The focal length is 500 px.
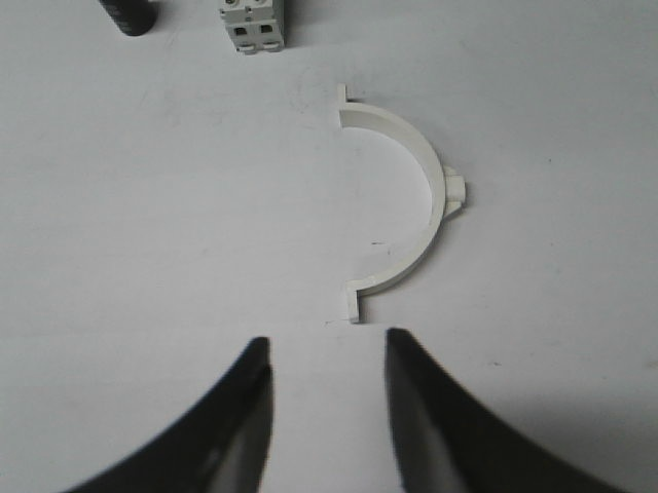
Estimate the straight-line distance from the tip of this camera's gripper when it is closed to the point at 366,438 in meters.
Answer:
0.19

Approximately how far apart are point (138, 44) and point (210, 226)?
0.541 feet

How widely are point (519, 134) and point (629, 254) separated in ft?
0.32

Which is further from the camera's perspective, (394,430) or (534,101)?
(534,101)

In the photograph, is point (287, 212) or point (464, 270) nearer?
point (464, 270)

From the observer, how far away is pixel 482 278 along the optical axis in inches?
11.98

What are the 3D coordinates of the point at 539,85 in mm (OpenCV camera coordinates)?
(143, -100, 341)

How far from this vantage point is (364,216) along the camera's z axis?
1.070ft

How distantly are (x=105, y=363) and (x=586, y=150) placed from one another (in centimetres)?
32.8

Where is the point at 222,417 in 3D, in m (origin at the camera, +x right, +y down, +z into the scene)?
(-0.016, 0.029, 0.079)

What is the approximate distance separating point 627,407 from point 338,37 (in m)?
0.30

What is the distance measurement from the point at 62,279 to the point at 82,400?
79 mm

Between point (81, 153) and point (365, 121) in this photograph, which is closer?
point (365, 121)

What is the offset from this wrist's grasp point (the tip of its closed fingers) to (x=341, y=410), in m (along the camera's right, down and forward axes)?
(0.006, 0.068, 0.173)

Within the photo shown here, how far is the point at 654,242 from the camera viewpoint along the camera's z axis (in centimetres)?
29.9

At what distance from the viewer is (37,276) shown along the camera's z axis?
33.7 cm

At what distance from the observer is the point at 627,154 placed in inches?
12.54

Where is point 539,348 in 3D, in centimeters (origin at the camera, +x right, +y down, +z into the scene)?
(12.0, 6.4, 28.8)

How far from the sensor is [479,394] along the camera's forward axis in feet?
0.93

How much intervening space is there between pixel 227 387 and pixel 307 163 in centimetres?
26.4

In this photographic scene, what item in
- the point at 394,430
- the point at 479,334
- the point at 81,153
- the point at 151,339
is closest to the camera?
the point at 394,430

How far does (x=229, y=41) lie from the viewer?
0.38 metres

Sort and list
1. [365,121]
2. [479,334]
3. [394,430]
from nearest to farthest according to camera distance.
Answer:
[394,430], [479,334], [365,121]

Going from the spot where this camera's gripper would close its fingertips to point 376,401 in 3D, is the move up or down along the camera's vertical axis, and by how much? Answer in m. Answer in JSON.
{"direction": "down", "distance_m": 0.063}

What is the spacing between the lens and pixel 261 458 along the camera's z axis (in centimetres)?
9.5

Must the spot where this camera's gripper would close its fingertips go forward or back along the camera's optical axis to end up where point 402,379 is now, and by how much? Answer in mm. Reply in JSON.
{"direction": "back", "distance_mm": 22}

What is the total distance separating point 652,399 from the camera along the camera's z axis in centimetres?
27.3
